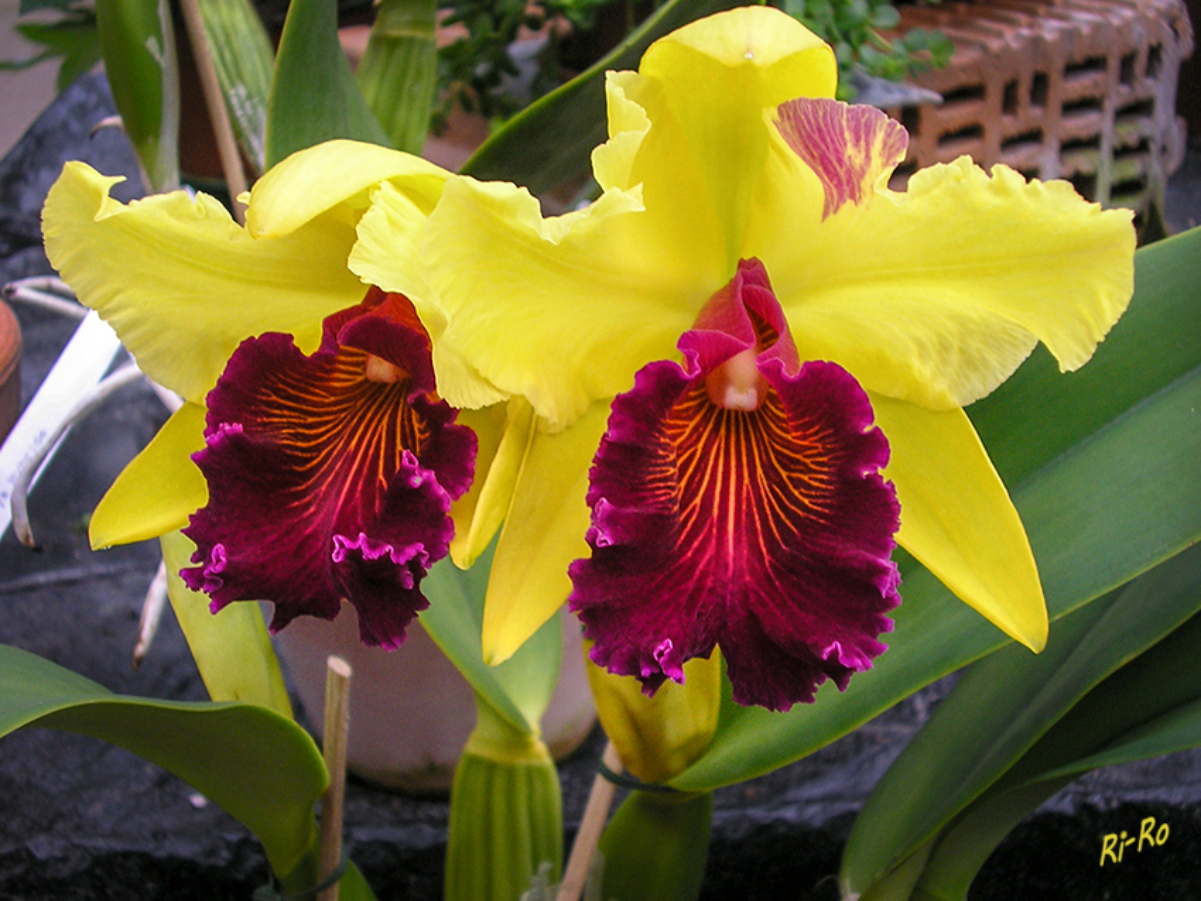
[INFO] depth to the cattleya orchid at (758, 369): 11 inches.
[INFO] larger camera distance point (144, 298) or point (506, 230): Point (144, 298).
[INFO] sensor-to-magenta frilled lip at (739, 514) distance: 11 inches.
[INFO] the ruffled yellow petal at (948, 280) z distance from camera: 11 inches.
[INFO] point (736, 441) z distance from camera: 12 inches.
